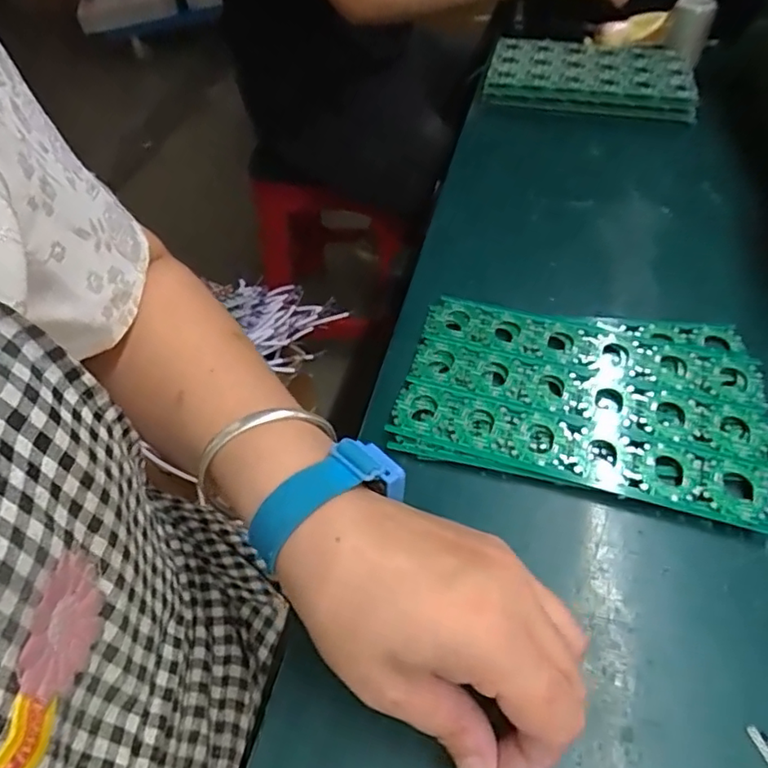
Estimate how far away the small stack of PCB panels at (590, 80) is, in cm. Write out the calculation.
Edge pixels: (486, 71), (698, 90)
Actual span ≈ 23.1 cm
Span in the image = sqrt((698 - 486)^2 + (90 - 71)^2) = 213 px
Focal length ≈ 580 px
Depth = focal length * actual span / span in the image = 580 * 23.1 / 213 = 62.9 cm
